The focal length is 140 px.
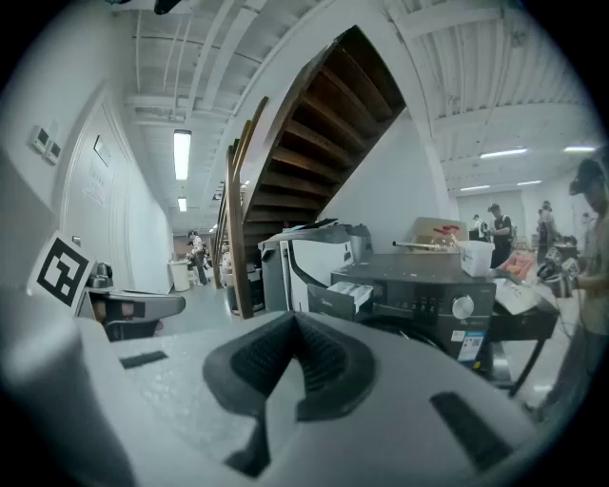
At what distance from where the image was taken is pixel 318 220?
2.255 metres

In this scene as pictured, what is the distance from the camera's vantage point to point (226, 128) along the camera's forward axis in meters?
1.377

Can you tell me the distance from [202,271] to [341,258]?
3939 mm

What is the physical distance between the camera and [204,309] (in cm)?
200.4

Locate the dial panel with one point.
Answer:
(447, 307)

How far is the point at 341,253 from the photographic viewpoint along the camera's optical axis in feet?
2.993

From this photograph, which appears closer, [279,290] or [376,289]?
[376,289]

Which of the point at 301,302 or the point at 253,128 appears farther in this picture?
the point at 253,128

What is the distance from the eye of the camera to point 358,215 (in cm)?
183.8

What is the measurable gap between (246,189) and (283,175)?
42.3 centimetres

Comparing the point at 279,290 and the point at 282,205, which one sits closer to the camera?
the point at 279,290

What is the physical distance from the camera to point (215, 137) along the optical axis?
1508 mm

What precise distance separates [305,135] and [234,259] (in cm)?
149.3

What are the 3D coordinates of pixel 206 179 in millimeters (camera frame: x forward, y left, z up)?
(2405, 1811, 1264)

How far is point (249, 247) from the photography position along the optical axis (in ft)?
6.311

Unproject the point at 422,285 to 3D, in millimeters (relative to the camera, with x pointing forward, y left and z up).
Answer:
(330, -358, -123)

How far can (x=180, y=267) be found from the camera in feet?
9.930

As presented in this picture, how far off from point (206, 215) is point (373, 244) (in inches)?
164.59

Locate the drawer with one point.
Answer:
(351, 294)
